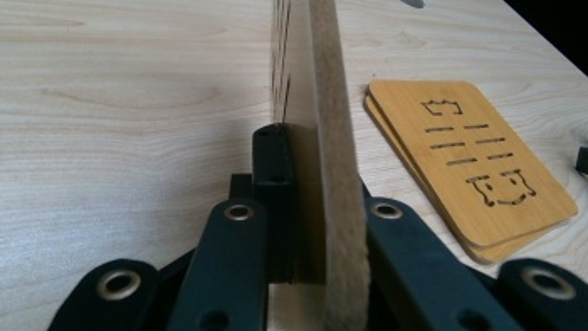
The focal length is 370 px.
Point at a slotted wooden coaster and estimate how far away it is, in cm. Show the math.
Position in the image: (501, 200)
Edge pixels: (417, 81), (530, 241)
Span in pixels = √((530 − 417)² + (241 − 81)²) = 196 px
Real span ≈ 14.2 cm
Distance = focal length × real span ÷ span in pixels = 370 × 14.2 ÷ 196 = 26.8 cm
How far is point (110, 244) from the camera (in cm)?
15.6
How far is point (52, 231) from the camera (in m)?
0.15
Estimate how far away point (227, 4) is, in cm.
29.9
